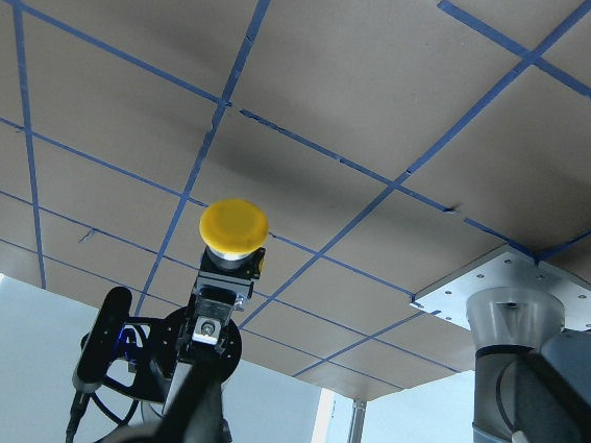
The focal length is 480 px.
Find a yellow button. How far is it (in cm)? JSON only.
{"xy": [234, 224], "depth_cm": 45.1}
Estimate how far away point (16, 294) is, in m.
1.510
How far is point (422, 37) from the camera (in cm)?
45.2
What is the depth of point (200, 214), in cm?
79.4
